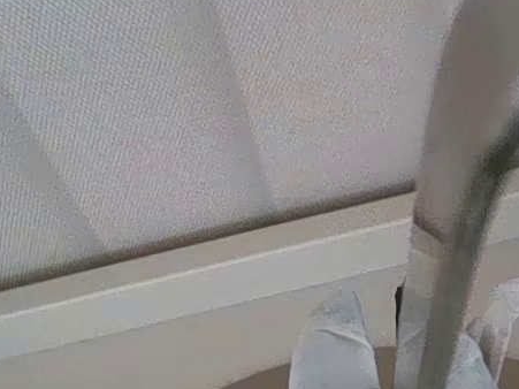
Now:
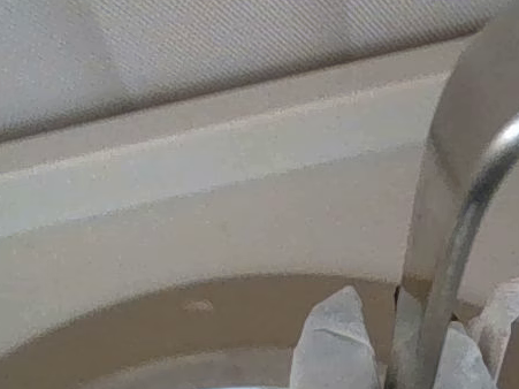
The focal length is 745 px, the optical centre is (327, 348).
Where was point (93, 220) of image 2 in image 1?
[240, 306]
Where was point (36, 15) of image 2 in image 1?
[215, 156]
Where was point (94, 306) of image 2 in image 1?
[245, 374]
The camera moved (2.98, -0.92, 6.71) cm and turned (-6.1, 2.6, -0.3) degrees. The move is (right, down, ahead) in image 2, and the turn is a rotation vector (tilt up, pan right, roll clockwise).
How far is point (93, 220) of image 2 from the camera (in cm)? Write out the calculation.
Match in image 1: (240, 306)
Lens distortion: small
Without the rotation = (240, 306) rotated by (6.1, -2.6, 0.3) degrees = (205, 225)
Shift in x = 205 − 93 = 112 px
Pixels from centre = 205 − 327 = -122 px
Depth = (focal length × move right − pixels from centre × move ahead) ÷ shift = (745 × 2.98 − (-122) × 6.71) ÷ 112 = (2220.1 − (-818.62)) ÷ 112 = 3038.72 ÷ 112 = 27.1 cm
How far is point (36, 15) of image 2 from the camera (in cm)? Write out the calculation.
Match in image 1: (215, 156)
Lens distortion: small
Without the rotation = (215, 156) rotated by (6.1, -2.6, 0.3) degrees = (177, 66)
Shift in x = 177 − 36 = 141 px
Pixels from centre = 177 − 327 = -150 px
Depth = (focal length × move right − pixels from centre × move ahead) ÷ shift = (745 × 2.98 − (-150) × 6.71) ÷ 141 = (2220.1 − (-1006.5)) ÷ 141 = 3226.6 ÷ 141 = 22.9 cm
